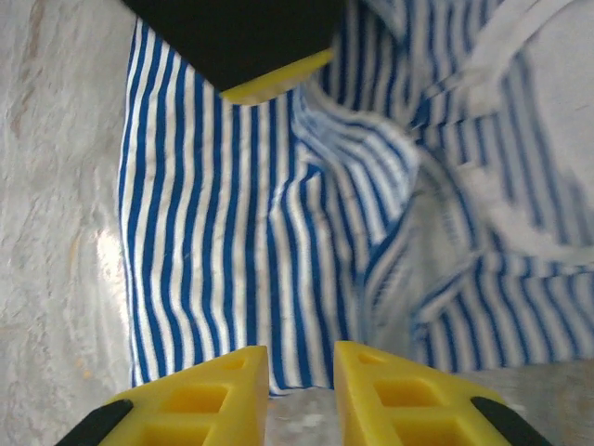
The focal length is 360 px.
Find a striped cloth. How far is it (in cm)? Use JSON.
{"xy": [306, 223], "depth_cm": 15.6}
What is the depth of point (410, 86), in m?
0.194
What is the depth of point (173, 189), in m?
0.176
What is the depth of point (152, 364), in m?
0.162
